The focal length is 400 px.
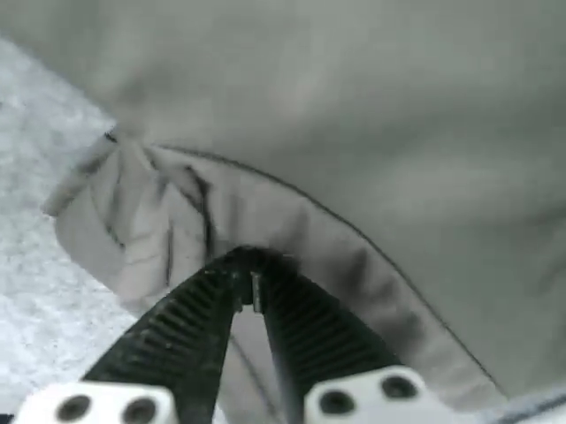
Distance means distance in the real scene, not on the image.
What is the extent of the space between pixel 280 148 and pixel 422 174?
3.7 centimetres

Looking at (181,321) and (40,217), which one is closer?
(181,321)

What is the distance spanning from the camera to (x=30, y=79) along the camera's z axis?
104 mm

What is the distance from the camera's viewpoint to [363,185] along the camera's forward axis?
0.352 feet

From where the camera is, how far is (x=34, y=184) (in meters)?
0.121

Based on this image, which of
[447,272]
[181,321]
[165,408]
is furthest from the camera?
[447,272]

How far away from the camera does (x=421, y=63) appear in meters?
0.090

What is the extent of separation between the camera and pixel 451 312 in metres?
0.126

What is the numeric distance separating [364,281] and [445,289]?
0.079ft

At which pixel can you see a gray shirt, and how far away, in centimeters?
(355,106), 9.6 centimeters

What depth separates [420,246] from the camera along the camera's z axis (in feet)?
0.378

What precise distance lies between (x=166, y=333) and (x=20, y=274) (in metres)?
0.081

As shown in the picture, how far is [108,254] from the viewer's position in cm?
12.3

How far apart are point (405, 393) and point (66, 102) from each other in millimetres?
106

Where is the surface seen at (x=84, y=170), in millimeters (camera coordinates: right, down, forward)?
(-55, -10, 114)

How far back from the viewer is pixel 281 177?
10.9 centimetres

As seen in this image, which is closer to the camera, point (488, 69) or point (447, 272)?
point (488, 69)

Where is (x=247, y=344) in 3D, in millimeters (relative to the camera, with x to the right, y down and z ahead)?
(-11, 48, 139)
